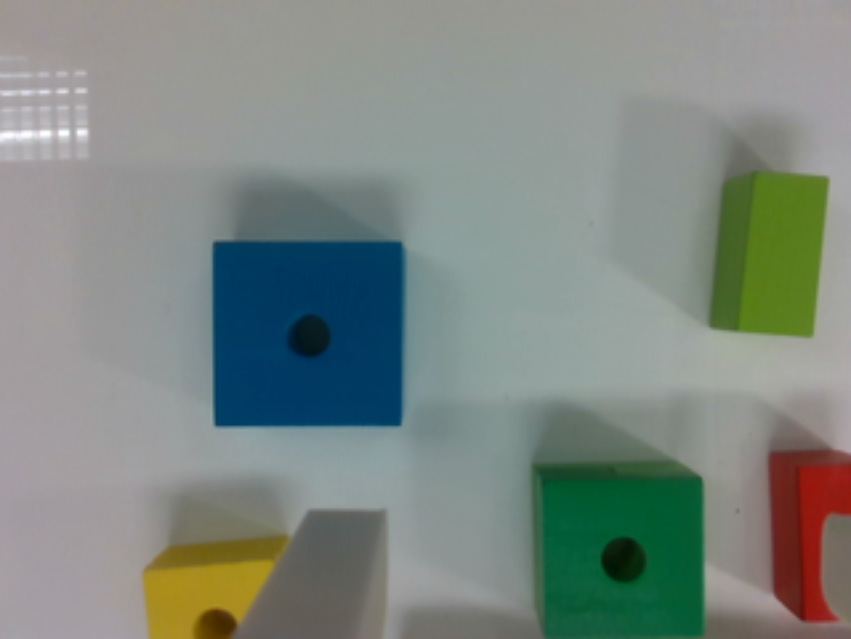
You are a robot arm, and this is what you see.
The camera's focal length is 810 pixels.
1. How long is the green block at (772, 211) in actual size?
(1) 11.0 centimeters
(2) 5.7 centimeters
2
